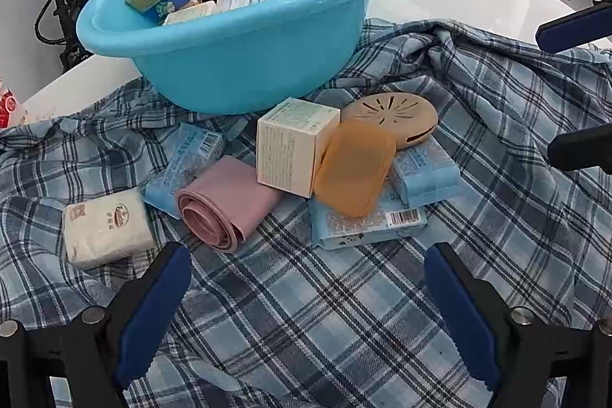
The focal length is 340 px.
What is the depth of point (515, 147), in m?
0.246
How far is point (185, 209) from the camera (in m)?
0.224
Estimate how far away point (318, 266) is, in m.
0.226
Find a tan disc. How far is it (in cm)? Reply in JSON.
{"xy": [391, 118], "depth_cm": 25.0}
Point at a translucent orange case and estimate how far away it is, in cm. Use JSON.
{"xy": [353, 175], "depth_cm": 21.3}
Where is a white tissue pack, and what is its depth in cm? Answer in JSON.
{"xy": [106, 227], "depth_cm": 22.3}
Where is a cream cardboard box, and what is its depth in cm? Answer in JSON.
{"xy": [290, 145], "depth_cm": 22.0}
